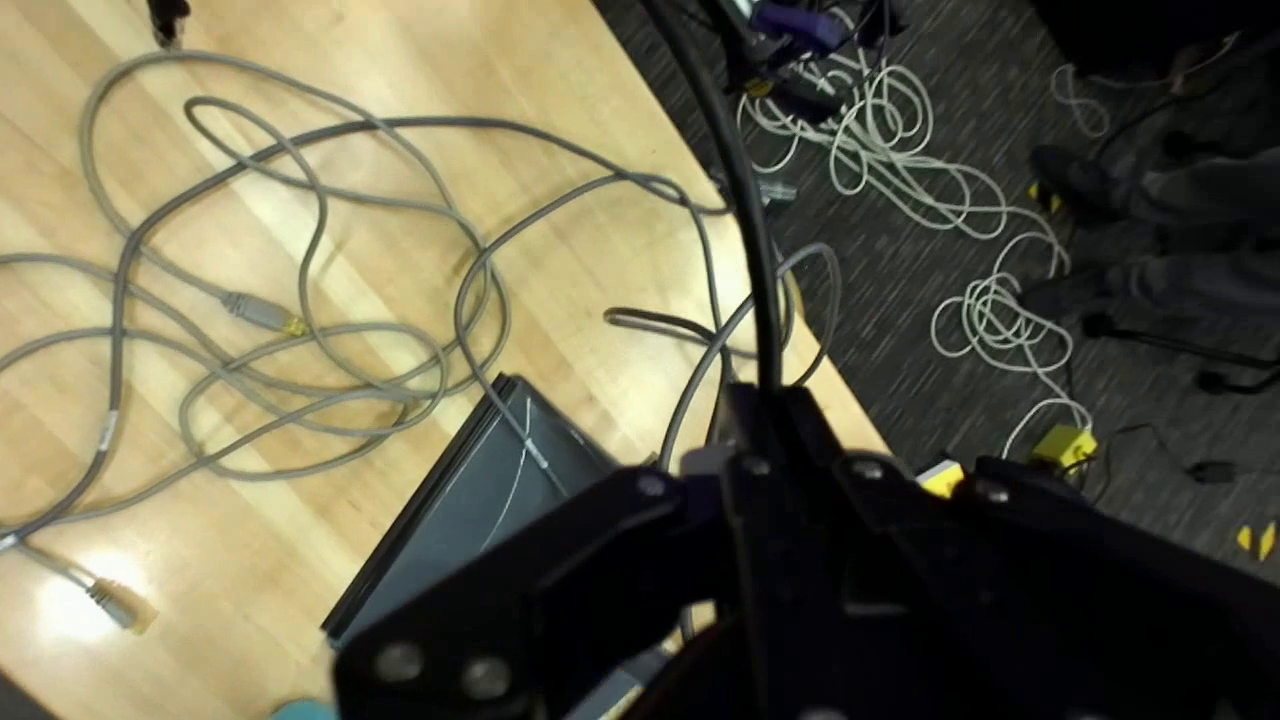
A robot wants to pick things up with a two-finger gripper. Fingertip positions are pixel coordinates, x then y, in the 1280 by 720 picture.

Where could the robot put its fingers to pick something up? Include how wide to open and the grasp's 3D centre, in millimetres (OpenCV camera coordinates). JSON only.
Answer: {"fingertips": [[239, 336], [261, 282]], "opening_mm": 39, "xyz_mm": [-264, -35, 497]}

